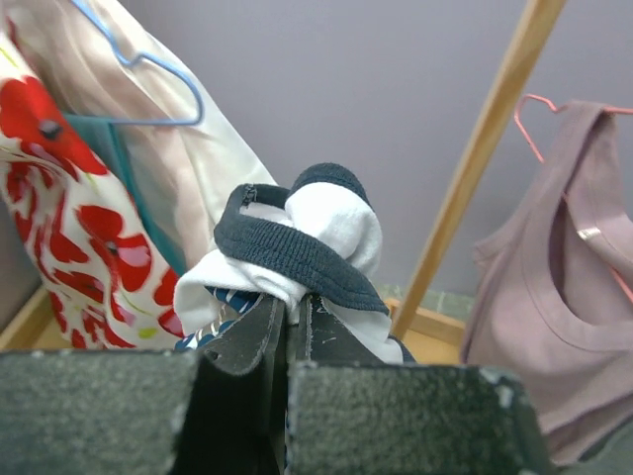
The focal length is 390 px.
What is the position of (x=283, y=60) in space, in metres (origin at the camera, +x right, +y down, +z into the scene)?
(-0.043, -0.240, 0.516)

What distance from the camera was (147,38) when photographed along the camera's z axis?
274mm

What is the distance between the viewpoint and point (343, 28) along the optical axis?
481 millimetres

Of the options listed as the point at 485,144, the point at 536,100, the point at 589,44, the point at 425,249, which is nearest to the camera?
the point at 485,144

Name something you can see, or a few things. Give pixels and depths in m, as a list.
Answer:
- navy-edged fabric (319, 230): 0.131 m

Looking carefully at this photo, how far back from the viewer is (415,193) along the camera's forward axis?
0.627 metres

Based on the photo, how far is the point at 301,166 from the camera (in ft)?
2.033

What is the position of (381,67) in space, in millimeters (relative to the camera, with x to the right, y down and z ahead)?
(87, -226, 506)

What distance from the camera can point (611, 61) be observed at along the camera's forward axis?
0.470 m

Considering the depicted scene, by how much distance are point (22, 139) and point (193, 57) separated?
1.290 feet

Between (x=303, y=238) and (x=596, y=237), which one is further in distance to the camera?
(x=596, y=237)

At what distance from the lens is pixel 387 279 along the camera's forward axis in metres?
0.759

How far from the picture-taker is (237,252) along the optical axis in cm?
12.1

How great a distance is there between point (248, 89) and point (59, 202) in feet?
1.163

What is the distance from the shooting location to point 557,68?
19.03 inches

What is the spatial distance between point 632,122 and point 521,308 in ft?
1.053

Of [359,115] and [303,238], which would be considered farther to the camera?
[359,115]

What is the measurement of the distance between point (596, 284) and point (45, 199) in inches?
19.31
